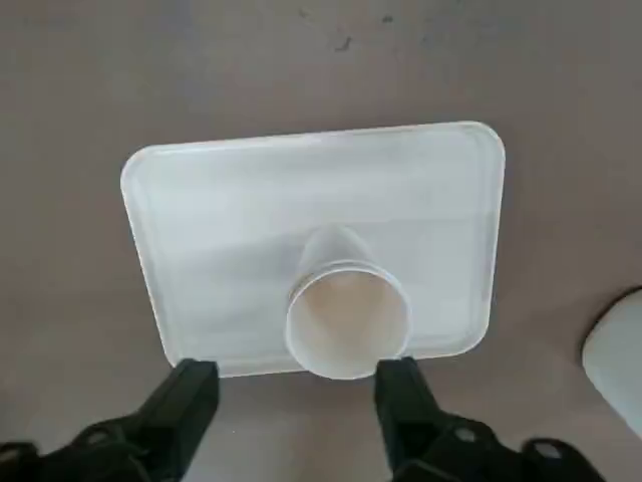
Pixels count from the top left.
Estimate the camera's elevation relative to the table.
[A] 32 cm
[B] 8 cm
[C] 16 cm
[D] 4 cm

[A]

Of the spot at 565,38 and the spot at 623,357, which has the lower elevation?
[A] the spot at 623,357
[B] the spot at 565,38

[B]

